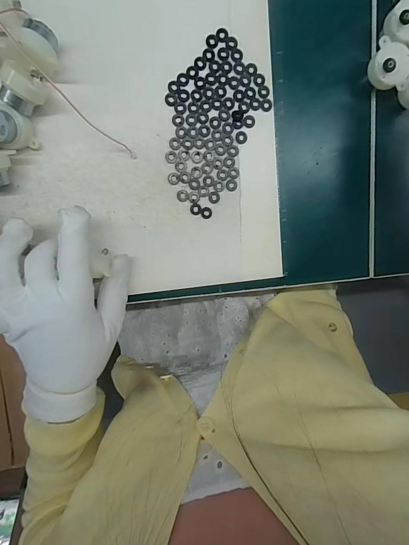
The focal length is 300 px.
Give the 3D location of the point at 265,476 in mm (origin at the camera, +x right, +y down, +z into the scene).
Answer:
(38, 126, 186)

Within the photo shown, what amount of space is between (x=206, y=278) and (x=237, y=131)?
0.137 meters

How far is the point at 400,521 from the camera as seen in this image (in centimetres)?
15.1

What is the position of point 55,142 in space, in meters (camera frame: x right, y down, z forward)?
(-0.126, -0.110, 0.253)

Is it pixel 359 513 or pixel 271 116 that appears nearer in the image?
pixel 359 513

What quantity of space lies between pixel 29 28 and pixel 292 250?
0.915 ft

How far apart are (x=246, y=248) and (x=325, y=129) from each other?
0.434 ft

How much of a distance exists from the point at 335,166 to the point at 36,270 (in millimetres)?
277

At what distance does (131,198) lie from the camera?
268 millimetres

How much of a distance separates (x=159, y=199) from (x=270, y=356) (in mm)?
170

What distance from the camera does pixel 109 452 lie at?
24.1 centimetres

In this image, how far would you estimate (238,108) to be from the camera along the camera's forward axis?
0.872 ft

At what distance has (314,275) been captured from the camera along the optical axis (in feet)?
0.980

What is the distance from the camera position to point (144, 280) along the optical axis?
27.4 cm

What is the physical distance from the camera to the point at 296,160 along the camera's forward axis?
0.922ft

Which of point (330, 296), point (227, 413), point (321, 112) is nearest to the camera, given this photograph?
point (227, 413)

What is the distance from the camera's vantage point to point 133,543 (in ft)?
0.598

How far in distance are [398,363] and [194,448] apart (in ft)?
2.606

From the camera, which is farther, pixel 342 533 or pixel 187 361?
pixel 187 361

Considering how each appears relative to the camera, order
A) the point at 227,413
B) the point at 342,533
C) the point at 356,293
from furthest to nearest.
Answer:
the point at 356,293
the point at 227,413
the point at 342,533

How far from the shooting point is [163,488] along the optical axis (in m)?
0.201

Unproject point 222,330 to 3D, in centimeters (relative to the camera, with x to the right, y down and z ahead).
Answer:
(2.0, 6.3, 32.5)

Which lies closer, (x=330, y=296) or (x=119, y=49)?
(x=119, y=49)
